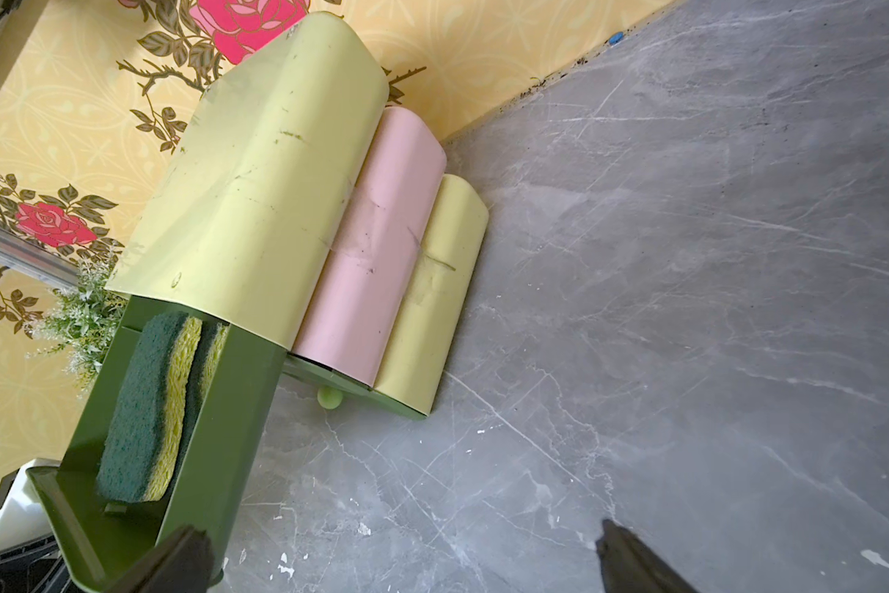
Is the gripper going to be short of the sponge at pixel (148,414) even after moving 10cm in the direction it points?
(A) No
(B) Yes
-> (B)
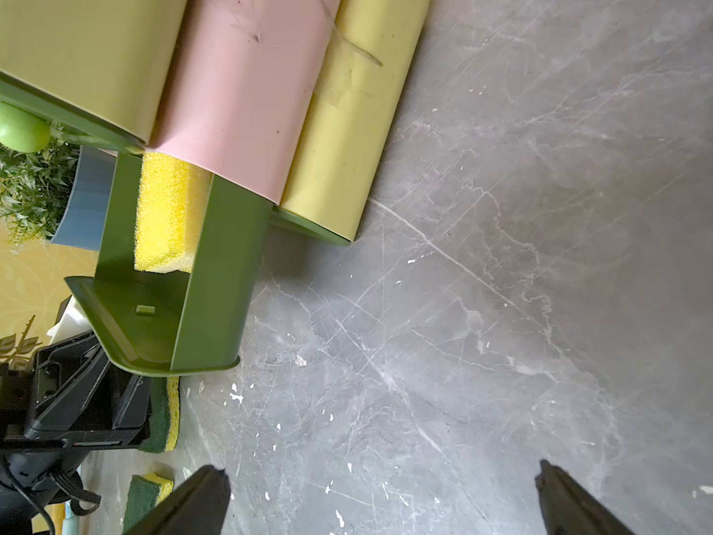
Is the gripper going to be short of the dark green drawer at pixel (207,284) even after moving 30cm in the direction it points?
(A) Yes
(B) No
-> (B)
